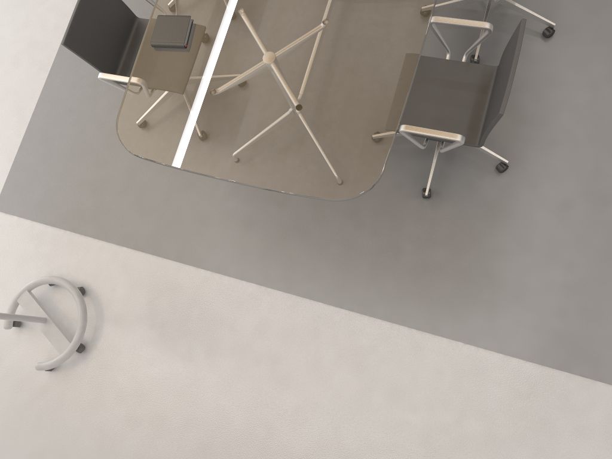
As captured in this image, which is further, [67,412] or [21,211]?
[21,211]

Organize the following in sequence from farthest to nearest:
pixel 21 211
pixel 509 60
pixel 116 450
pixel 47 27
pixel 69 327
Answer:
pixel 47 27
pixel 21 211
pixel 69 327
pixel 116 450
pixel 509 60

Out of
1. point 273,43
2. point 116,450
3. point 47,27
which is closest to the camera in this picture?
point 273,43

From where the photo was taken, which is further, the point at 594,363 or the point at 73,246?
the point at 73,246

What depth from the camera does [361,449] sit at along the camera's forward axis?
2.64 meters

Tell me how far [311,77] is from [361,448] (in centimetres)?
181

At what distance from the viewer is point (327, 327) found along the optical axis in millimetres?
2821

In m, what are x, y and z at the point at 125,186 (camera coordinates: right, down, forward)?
(-1.12, -0.27, 3.30)

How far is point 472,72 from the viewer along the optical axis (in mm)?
2518

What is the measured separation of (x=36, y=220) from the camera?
3.39 meters

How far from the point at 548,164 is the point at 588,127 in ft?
0.93

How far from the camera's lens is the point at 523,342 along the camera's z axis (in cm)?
259

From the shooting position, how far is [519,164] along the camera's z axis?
2789 mm

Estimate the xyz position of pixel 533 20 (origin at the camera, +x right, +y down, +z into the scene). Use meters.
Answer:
(1.27, -1.16, 2.96)

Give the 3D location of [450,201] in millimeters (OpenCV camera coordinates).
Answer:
(770, -151, 2827)

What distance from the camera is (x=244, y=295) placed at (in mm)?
2967

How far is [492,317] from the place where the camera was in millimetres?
2645

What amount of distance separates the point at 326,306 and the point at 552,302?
3.71 ft

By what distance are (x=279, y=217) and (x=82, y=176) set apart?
1.36 m

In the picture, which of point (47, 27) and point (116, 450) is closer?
point (116, 450)

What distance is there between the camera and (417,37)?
2297 mm

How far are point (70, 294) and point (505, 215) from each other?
2552 mm

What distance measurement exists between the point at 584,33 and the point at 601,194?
0.91 metres
